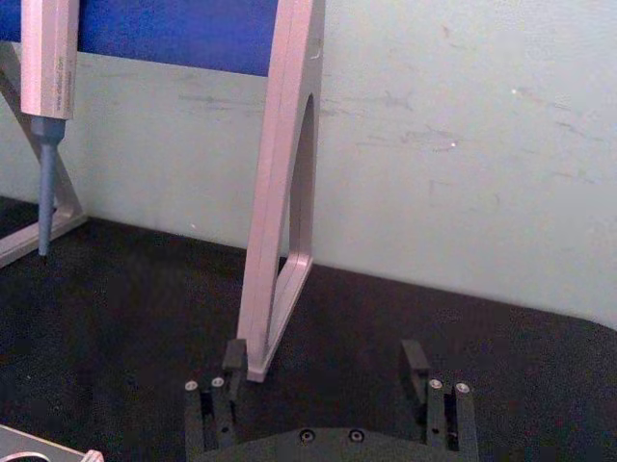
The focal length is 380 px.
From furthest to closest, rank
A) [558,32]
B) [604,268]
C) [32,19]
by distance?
[604,268], [558,32], [32,19]

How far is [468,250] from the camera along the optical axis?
38.4cm

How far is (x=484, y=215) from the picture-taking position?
36.6cm

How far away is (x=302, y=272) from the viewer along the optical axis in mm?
382

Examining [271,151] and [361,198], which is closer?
[271,151]

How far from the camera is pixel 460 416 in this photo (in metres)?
0.124

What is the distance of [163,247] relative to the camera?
0.424 meters

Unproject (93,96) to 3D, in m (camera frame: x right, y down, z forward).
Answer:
(-0.231, -0.147, 0.410)

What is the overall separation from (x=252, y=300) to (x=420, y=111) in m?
0.225

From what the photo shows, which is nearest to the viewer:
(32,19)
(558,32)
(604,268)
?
(32,19)

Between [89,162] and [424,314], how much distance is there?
1.355 feet

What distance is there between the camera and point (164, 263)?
39.8cm

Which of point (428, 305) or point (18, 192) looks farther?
point (18, 192)

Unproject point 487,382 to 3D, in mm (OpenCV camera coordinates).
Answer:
(143, 120, 298)

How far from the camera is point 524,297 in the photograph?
0.391 metres

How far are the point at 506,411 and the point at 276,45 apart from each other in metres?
0.297

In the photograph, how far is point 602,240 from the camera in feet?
1.152

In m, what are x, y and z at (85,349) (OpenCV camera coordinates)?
(-0.170, 0.092, 0.290)

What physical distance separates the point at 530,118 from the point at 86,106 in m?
0.448

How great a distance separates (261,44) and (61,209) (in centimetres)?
34.2

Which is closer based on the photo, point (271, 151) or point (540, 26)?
point (271, 151)

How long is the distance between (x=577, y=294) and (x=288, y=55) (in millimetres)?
363

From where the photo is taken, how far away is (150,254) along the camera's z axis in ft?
1.347
